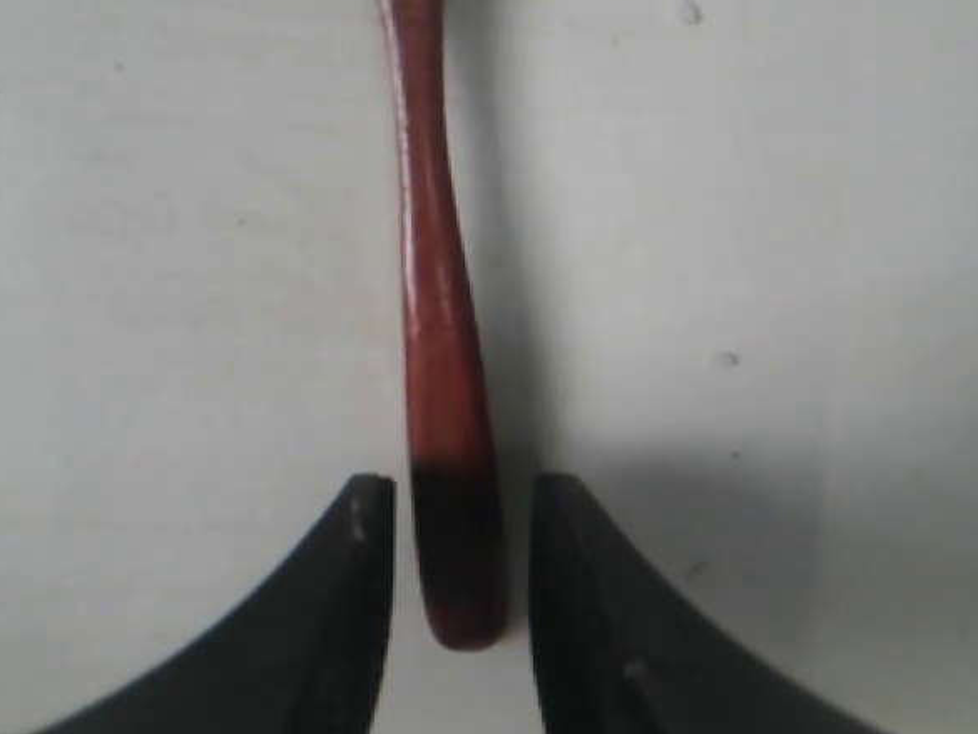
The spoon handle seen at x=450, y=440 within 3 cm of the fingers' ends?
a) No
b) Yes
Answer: b) Yes
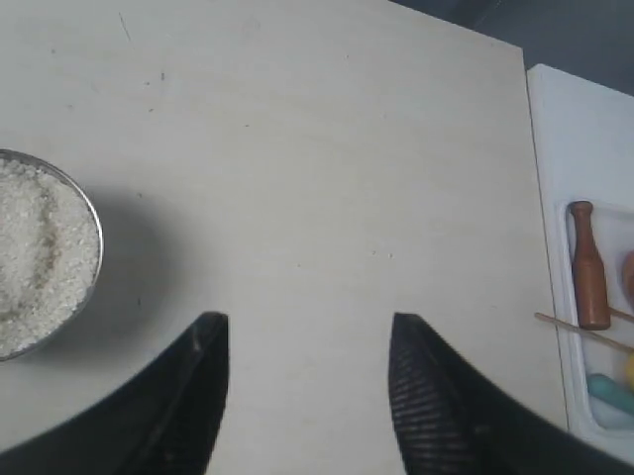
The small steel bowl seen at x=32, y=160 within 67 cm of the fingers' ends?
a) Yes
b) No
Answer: a) Yes
